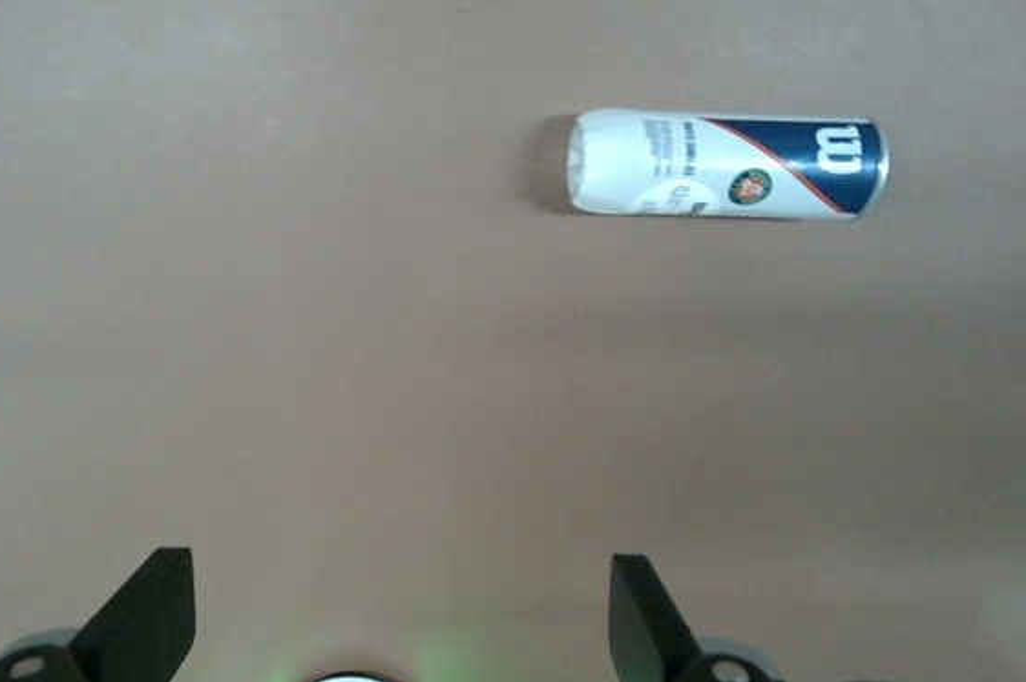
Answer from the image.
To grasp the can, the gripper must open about 7.0 centimetres.
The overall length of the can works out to 21.9 centimetres.
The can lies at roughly 48.6 centimetres from the camera.
